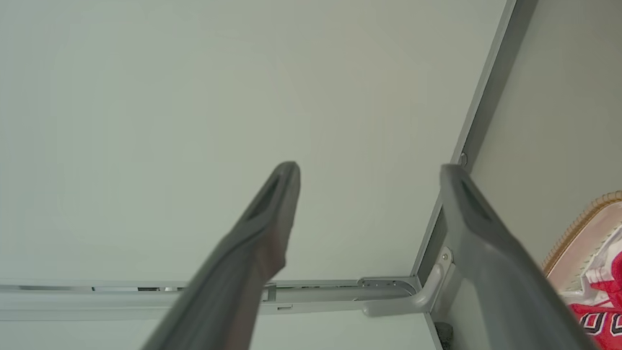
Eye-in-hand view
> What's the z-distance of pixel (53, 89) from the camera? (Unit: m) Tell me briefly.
Pixel (53, 89) appears at a camera distance of 0.667 m.
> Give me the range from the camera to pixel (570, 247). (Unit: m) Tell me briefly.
Pixel (570, 247) lies at roughly 0.392 m from the camera.
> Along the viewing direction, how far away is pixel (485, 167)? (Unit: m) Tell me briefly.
The camera depth at pixel (485, 167) is 0.792 m.
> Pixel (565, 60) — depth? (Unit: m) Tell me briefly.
The distance from the camera to pixel (565, 60) is 0.553 m.
